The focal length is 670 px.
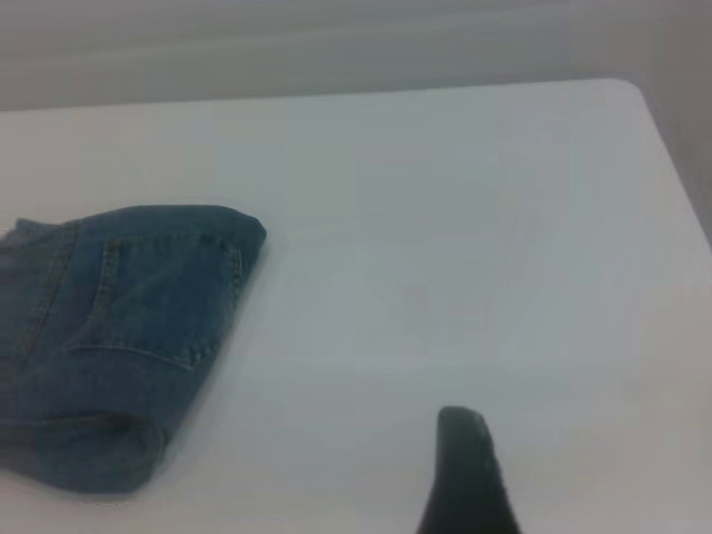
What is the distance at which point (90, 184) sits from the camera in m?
0.693

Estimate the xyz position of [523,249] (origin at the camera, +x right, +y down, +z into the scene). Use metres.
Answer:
(0.150, -0.020, 0.587)

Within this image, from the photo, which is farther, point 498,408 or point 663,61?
point 663,61

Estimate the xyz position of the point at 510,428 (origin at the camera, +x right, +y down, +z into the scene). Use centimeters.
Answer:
(11.2, 11.0, 47.8)

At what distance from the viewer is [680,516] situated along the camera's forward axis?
42.9 centimetres

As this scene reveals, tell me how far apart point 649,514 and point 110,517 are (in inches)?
13.92

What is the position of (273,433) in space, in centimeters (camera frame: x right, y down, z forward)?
(-5.6, 11.7, 49.5)

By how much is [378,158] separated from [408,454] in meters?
0.321

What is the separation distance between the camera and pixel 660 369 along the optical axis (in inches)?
19.61

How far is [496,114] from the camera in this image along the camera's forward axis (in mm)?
717

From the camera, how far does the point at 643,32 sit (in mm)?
750

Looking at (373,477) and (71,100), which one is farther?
(71,100)

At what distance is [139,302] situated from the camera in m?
0.511

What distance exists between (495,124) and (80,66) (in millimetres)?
488

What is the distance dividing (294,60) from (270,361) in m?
0.409

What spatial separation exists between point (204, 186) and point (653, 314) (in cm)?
42.6

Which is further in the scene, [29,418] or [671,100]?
[671,100]

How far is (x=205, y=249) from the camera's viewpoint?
0.548 m

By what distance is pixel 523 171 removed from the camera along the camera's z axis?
653mm

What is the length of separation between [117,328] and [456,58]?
502 millimetres

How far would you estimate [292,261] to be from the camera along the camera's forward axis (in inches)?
23.73
